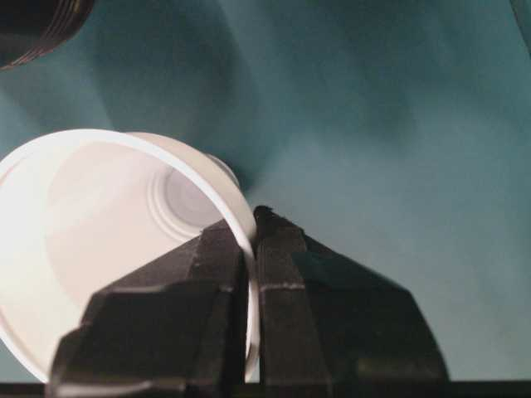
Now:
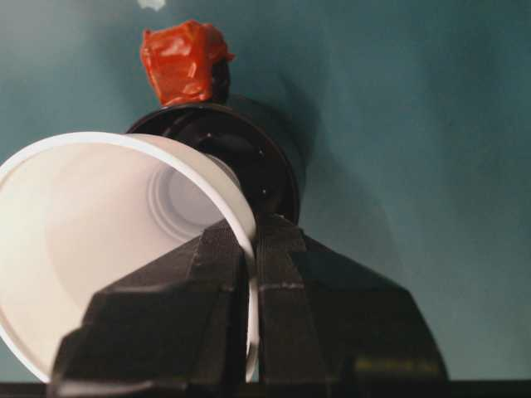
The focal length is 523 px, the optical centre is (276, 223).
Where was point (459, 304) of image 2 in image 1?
[343, 120]
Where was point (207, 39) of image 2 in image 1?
out of view
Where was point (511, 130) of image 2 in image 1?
out of view
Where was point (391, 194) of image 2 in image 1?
out of view
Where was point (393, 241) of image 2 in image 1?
[241, 37]
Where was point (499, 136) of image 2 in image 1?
out of view
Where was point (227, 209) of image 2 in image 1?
moved
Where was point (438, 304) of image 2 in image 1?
[315, 123]
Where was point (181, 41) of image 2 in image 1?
out of view
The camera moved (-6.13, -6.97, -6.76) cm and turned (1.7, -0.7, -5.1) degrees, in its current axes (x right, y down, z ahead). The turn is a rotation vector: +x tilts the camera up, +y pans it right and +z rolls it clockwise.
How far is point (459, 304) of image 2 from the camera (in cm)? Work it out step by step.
Match in image 1: (343, 120)
Lens distortion: small
Corrected for the turn = (343, 120) rotated by (-1.7, 0.7, 5.1) degrees = (357, 142)
Shift in y = 142 − 304 = -162 px
Pixels from centre = 142 − 223 = -81 px
Depth = (focal length × move down − pixels from centre × move ahead) ÷ shift = (523 × (-6.97) − (-81) × (-6.76)) ÷ (-162) = (-3645.31 − 547.56) ÷ (-162) = -4192.87 ÷ (-162) = 25.9 cm
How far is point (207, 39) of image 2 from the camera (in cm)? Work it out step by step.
Match in image 1: out of view, so can't triangulate
Depth ≈ 18.0 cm
